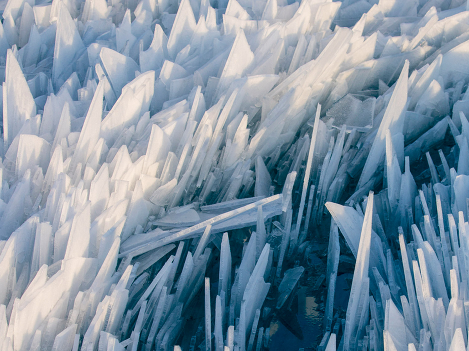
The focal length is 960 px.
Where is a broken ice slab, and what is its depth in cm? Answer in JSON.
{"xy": [200, 227], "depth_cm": 268.5}
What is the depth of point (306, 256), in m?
2.942
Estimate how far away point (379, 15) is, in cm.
368.9
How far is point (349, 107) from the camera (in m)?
3.332
